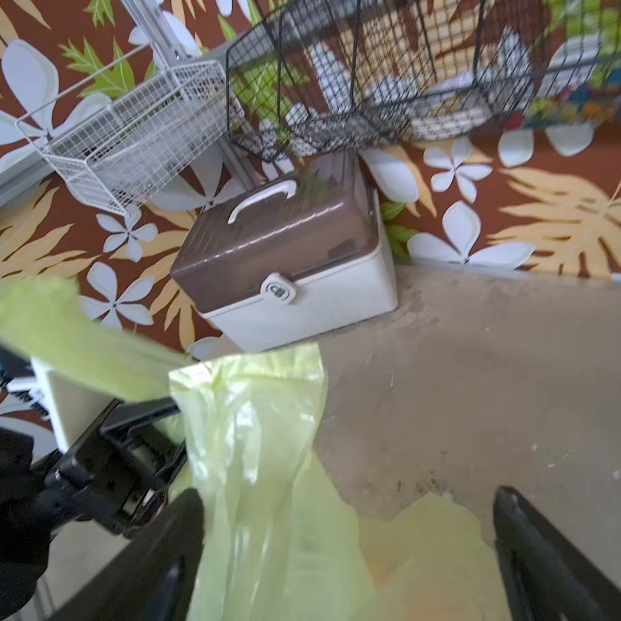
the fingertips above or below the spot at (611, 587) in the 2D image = above
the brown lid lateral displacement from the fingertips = left 0.06 m
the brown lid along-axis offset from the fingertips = 0.41 m
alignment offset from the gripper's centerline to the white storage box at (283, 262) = left 0.09 m, down 0.08 m
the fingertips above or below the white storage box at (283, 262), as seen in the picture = below
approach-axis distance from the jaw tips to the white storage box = 0.42 m
